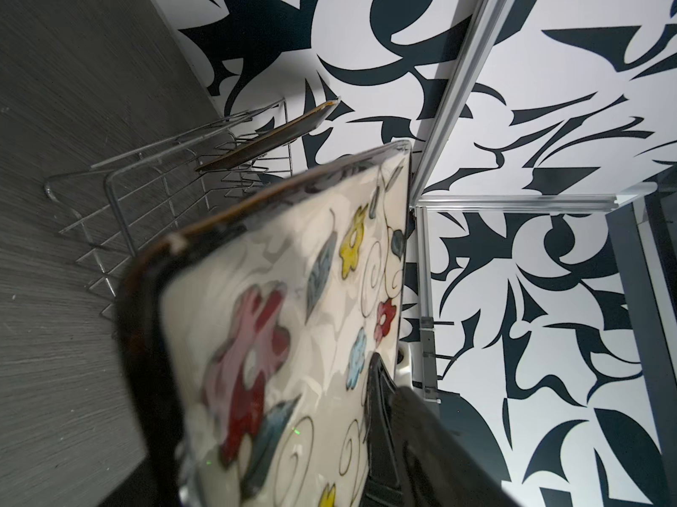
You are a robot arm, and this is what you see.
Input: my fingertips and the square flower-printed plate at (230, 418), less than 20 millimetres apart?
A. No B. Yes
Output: A. No
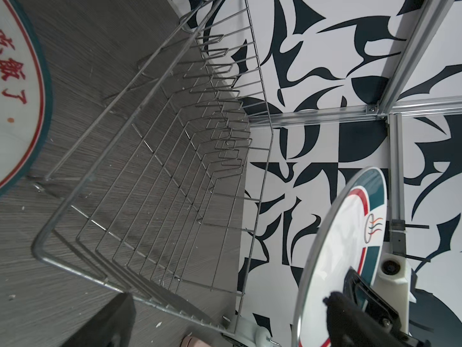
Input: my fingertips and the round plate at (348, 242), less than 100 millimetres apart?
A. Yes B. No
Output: B. No
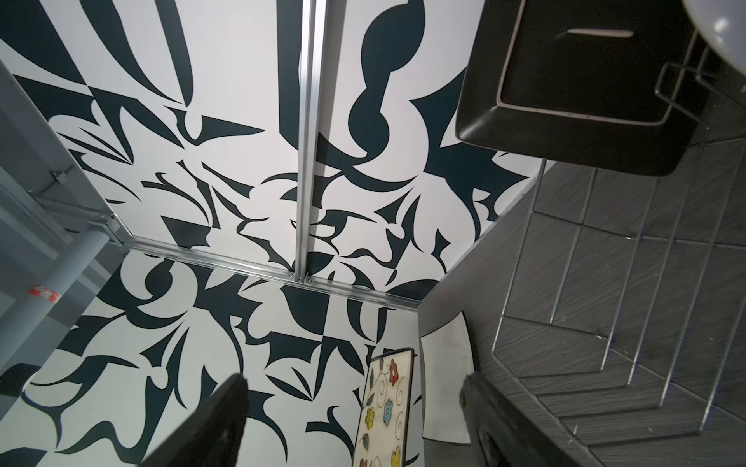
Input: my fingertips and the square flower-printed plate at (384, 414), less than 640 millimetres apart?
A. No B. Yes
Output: B. Yes
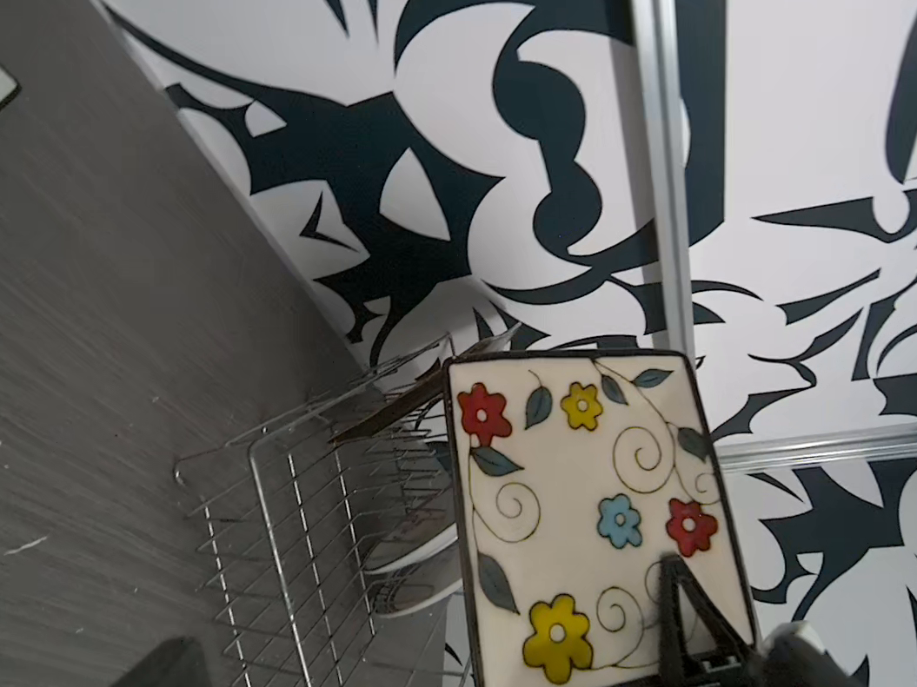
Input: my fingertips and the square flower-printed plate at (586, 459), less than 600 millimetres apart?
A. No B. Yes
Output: B. Yes
